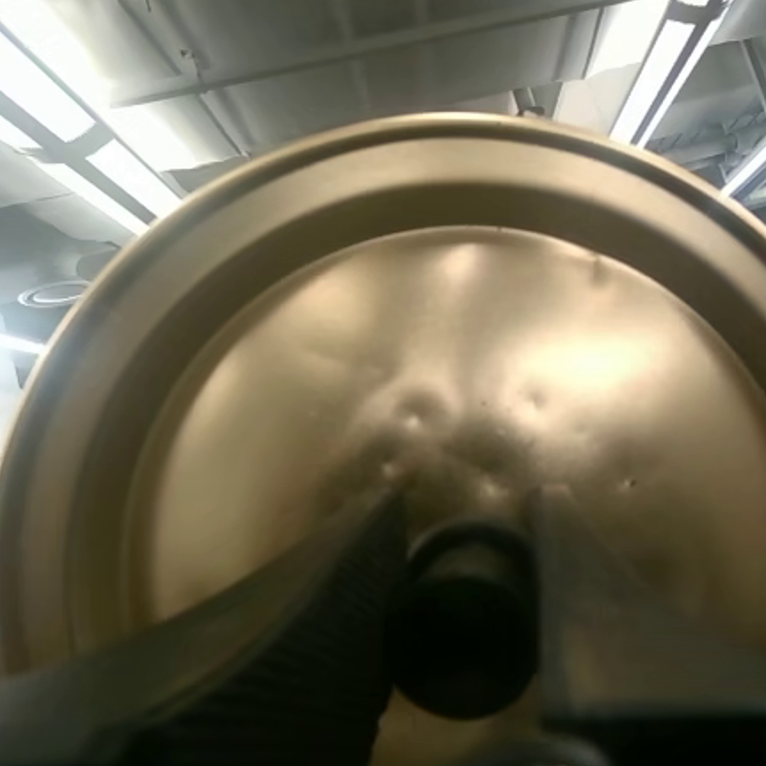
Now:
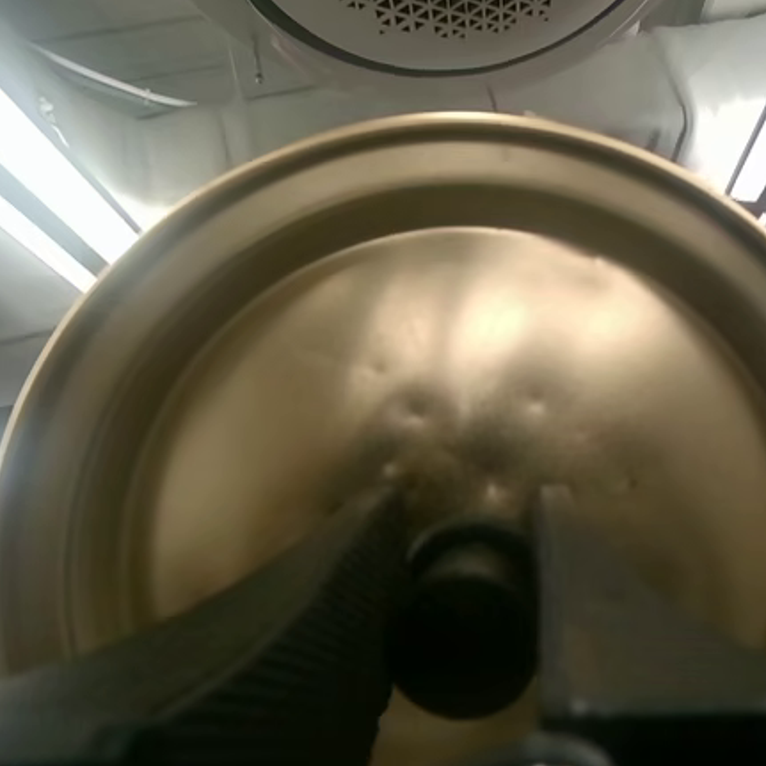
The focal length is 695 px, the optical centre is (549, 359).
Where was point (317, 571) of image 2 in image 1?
on the gripper
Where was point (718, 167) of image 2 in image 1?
out of view
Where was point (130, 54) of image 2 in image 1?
out of view
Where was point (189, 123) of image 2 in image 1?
out of view
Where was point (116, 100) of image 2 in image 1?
out of view
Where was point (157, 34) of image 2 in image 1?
out of view
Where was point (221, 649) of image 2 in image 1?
on the gripper
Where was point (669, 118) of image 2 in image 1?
out of view
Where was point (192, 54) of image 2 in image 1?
out of view
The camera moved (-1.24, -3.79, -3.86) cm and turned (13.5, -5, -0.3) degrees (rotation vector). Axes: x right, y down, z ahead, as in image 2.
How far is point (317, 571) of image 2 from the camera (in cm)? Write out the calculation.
In image 1: it moves with the camera, so can't triangulate
Depth ≈ 9.3 cm
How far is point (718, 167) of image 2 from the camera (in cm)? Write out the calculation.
In image 1: out of view, so can't triangulate
Depth ≈ 227.0 cm
